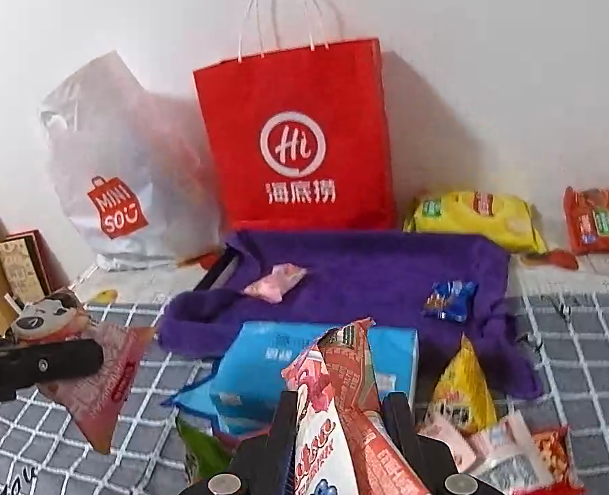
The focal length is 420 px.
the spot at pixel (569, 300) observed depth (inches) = 15
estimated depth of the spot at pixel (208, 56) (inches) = 23
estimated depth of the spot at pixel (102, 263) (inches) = 25
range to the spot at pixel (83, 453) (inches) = 13
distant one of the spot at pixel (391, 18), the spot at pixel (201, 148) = spot at pixel (201, 148)
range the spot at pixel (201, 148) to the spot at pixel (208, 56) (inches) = 6
